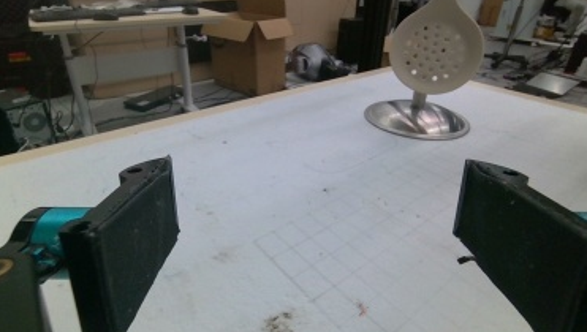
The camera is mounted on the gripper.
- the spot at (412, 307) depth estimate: 0.23 meters
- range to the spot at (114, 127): 1.97 meters
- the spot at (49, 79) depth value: 2.00 meters
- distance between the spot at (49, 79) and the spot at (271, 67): 1.39 meters
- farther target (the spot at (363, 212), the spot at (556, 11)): the spot at (556, 11)
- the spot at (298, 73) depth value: 2.71 meters
